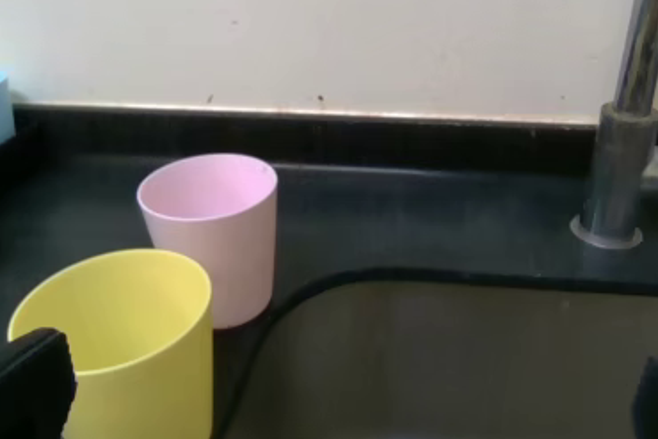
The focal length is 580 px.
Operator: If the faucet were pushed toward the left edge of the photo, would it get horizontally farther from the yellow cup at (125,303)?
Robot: No
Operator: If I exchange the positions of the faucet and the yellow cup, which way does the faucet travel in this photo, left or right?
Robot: Left
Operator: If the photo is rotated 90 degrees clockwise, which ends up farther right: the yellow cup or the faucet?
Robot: The faucet
